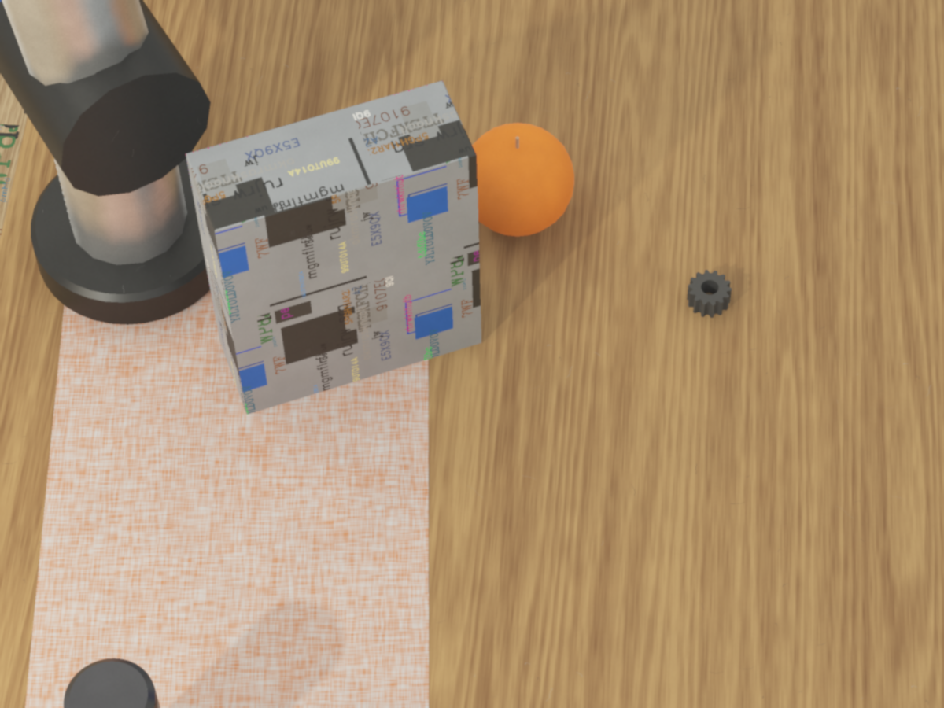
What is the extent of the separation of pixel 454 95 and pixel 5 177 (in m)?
1.03

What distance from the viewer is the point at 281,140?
1555 millimetres

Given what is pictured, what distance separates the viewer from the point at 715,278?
1.73 metres

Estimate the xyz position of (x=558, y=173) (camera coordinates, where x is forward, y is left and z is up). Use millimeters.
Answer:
(1726, -60, 125)

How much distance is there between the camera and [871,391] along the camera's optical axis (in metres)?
1.70

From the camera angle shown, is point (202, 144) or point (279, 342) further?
point (202, 144)

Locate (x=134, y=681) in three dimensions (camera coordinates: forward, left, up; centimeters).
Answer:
(143.4, 19.4, -18.8)

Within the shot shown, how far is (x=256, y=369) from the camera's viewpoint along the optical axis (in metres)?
1.65

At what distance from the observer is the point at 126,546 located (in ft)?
5.37

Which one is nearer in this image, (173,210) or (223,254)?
(223,254)

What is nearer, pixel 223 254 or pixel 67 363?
pixel 223 254

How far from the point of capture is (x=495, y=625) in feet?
5.25

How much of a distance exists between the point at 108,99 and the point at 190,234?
0.665 ft

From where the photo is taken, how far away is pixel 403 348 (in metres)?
1.69

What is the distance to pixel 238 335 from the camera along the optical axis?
1.61 metres

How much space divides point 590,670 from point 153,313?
39.9 centimetres

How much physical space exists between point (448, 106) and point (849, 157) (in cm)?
37.4
